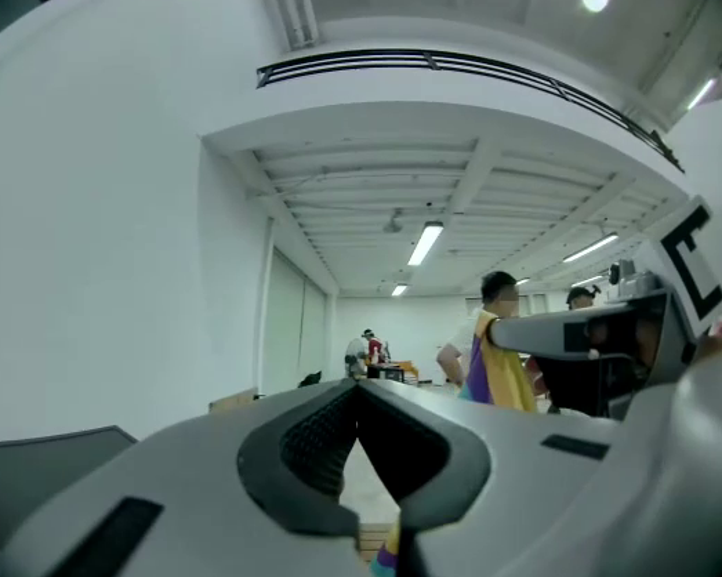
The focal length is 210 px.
<question>Please estimate how far the point at (481,211) lies from the point at (497,249).
a. 1.5 meters b. 0.9 meters</question>
<answer>a</answer>
<question>Please estimate how far the point at (286,182) lies from the point at (315,297).
a. 3.0 meters b. 1.7 meters c. 5.4 meters d. 9.7 meters</question>
<answer>a</answer>
<question>Please estimate how far the point at (311,91) lies from the point at (209,249).
a. 1.2 meters b. 0.6 meters</question>
<answer>a</answer>
